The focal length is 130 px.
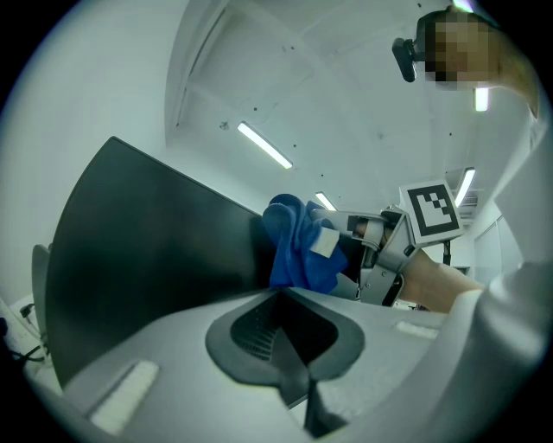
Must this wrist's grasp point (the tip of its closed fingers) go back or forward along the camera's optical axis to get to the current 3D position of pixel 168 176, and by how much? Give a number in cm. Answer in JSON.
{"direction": "back", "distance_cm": 2.1}

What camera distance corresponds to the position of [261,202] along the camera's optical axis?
11.832 feet

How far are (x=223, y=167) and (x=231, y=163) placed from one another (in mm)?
271

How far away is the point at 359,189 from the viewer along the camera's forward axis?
10.090ft

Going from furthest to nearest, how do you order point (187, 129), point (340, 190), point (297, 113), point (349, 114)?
1. point (340, 190)
2. point (187, 129)
3. point (297, 113)
4. point (349, 114)

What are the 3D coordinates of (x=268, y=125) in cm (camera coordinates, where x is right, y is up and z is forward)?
(-20.3, 191.0, 224.2)

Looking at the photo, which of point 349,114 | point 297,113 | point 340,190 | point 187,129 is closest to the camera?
point 349,114

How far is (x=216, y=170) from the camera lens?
2.836 meters

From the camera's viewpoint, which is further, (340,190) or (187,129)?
(340,190)

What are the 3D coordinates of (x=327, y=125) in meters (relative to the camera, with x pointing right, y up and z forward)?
(0.886, 1.726, 1.945)

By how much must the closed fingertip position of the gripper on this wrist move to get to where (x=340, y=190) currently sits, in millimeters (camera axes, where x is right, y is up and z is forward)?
(1713, 927, 3287)

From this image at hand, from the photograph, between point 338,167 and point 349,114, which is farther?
point 338,167

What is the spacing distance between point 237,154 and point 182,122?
160.0cm

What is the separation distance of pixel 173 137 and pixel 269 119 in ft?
7.242

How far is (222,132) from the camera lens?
2.498 meters

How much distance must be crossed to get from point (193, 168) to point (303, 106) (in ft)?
8.375

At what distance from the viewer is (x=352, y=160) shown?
7.919 feet

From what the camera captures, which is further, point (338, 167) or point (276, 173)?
point (276, 173)

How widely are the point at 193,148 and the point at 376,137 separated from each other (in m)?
3.773

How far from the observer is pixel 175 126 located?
2.181 metres

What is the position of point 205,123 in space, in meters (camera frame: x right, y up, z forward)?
(-1.642, 2.215, 2.280)

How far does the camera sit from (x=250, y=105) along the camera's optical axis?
6.279 feet

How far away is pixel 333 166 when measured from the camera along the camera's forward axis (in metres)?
2.751

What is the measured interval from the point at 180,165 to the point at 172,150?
0.407 metres

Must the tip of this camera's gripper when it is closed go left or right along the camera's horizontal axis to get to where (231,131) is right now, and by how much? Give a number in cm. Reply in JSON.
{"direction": "left", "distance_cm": 104.7}

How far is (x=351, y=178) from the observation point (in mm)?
2873

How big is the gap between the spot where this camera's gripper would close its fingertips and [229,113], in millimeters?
3087
